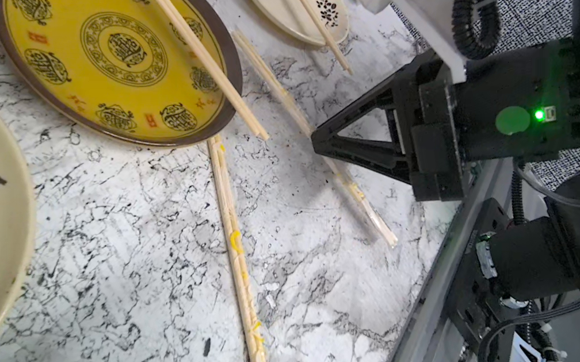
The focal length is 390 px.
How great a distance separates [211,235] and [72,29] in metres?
0.14

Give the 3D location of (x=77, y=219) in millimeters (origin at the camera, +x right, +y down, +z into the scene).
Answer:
(-101, 17, 173)

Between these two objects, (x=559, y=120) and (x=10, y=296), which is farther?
(x=559, y=120)

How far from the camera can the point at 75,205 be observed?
174 mm

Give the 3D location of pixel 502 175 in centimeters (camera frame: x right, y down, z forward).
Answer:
(25.7, -0.7, 51.0)

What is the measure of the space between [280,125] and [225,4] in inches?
4.41

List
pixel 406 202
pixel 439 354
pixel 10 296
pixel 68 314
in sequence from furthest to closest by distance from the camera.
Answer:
pixel 406 202 → pixel 439 354 → pixel 68 314 → pixel 10 296

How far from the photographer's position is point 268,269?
23.4 centimetres

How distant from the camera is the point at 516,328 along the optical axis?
1.291ft

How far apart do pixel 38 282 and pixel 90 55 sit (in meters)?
0.12

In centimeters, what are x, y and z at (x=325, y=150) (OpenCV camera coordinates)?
(2.4, -2.1, 28.2)

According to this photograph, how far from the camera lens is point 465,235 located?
0.39 metres

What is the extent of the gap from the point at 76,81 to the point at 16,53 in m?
0.03

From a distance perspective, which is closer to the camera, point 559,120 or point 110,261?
point 110,261

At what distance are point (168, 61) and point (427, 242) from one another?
0.859 ft

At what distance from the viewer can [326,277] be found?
263 mm

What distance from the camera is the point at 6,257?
140 millimetres

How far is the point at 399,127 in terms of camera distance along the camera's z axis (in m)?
0.23

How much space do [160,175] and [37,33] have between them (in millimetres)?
97

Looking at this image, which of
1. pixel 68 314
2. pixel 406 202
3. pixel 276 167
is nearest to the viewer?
pixel 68 314

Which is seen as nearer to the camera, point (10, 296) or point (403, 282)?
point (10, 296)

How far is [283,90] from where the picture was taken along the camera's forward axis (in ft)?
1.01

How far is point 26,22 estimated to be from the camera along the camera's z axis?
0.619 ft
